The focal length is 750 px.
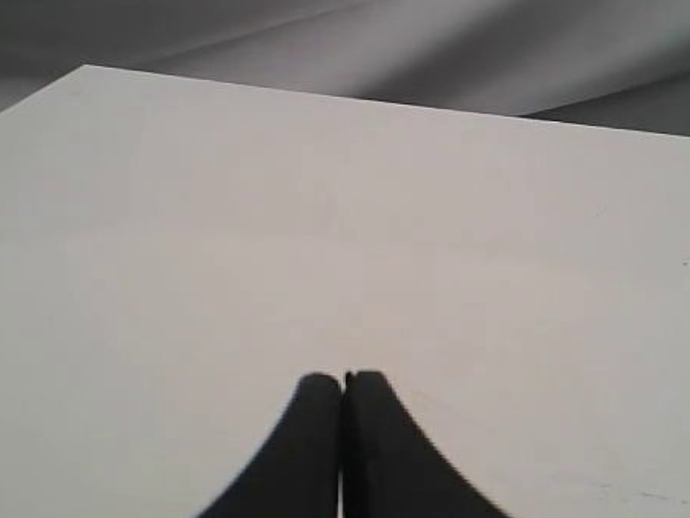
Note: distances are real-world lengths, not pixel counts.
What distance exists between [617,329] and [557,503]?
13.4cm

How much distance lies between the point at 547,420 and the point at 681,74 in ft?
2.023

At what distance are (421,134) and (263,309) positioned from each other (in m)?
0.268

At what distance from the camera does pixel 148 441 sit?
0.349 metres

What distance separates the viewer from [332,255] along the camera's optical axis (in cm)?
48.2

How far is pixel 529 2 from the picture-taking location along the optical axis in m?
0.826

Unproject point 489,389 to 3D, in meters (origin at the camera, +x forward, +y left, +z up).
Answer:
(0.383, -0.073, -0.066)

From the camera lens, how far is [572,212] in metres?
0.533

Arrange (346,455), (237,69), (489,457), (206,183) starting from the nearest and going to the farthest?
(346,455) < (489,457) < (206,183) < (237,69)

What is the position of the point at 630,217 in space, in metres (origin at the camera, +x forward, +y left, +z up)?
(0.530, -0.198, 0.029)

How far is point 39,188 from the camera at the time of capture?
545 mm

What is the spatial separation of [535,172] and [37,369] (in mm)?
381

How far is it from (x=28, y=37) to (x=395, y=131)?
2.209 ft

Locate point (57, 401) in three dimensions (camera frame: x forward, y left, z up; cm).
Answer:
(36.9, 14.0, -7.0)

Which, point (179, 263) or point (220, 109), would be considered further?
point (220, 109)

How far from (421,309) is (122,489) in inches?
7.55

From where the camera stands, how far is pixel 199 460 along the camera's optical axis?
34.1 centimetres

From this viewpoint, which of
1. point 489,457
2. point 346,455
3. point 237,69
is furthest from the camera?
point 237,69

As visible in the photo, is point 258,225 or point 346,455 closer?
point 346,455

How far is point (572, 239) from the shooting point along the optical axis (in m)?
0.504

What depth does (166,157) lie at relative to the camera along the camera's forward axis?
0.592 metres

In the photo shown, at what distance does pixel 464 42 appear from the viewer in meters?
0.867

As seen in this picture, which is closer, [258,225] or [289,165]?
[258,225]
